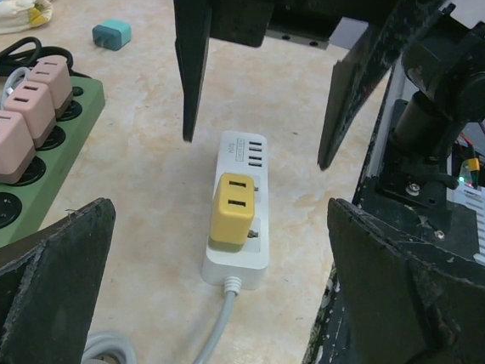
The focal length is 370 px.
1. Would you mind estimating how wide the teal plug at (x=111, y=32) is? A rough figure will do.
Edge to edge, the teal plug at (x=111, y=32) spans 55 millimetres.
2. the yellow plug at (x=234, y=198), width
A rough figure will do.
A grasp on the yellow plug at (x=234, y=198) requires a jaw opening of about 29 millimetres.
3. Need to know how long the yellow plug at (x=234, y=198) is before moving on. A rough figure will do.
Physically, the yellow plug at (x=234, y=198) is about 57 millimetres in length.
